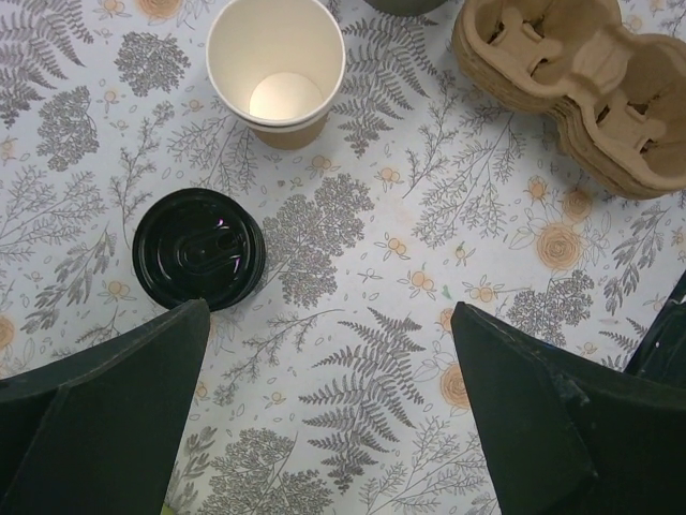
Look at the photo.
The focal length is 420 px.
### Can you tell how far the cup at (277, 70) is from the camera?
The cup at (277, 70) is at a depth of 34.5 centimetres.

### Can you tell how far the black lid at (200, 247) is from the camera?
The black lid at (200, 247) is at a depth of 31.4 centimetres.

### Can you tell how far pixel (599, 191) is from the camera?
Pixel (599, 191) is at a depth of 37.1 centimetres.

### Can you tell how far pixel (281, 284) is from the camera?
Pixel (281, 284) is at a depth of 35.8 centimetres.

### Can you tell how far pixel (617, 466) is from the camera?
Pixel (617, 466) is at a depth of 6.4 centimetres.

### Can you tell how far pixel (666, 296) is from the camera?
Pixel (666, 296) is at a depth of 37.0 centimetres.

